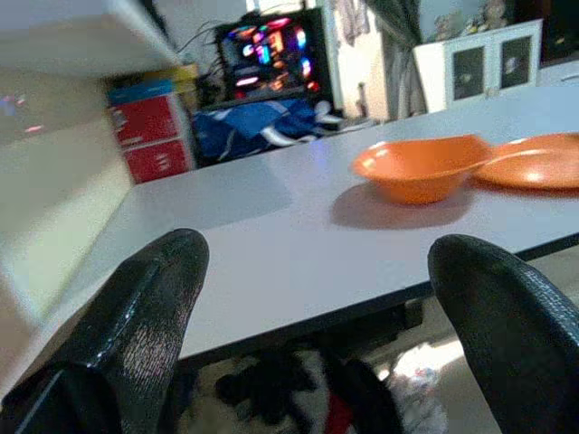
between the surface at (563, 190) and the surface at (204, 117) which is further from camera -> surface at (204, 117)
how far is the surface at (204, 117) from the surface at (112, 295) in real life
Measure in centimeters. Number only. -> 102.5
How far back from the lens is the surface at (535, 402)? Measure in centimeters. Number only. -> 6.4
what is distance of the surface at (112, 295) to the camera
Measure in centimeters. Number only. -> 6.6
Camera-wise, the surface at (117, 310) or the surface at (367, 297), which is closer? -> surface at (117, 310)
